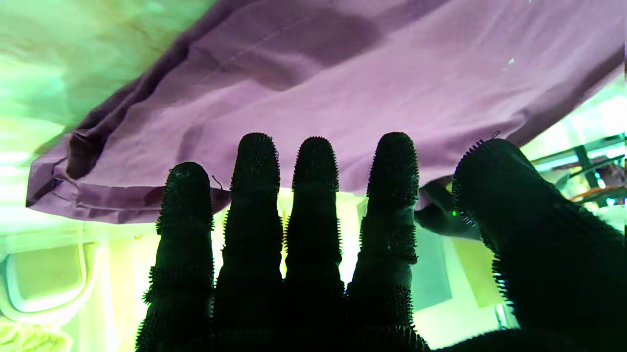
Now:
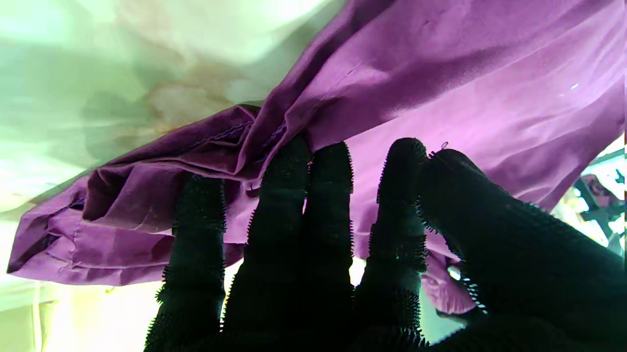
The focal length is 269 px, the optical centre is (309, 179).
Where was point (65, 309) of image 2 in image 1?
[103, 249]
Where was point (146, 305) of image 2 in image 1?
hidden
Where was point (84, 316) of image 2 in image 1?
[118, 255]
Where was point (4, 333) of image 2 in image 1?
[57, 264]
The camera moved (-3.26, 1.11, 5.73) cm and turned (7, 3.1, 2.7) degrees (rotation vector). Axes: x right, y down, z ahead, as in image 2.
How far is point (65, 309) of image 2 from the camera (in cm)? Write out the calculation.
Match in image 1: (103, 249)
Lens distortion: small
Without the rotation = (103, 249) rotated by (-7, -3.1, -2.7) degrees = (74, 301)
Parallax in x = 74 - 65 = 9 px, too small to triangulate
Depth by eye ≈ 42.4 cm
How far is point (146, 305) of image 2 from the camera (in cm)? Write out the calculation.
Match in image 1: hidden, so can't triangulate
Depth by eye ≈ 48.0 cm
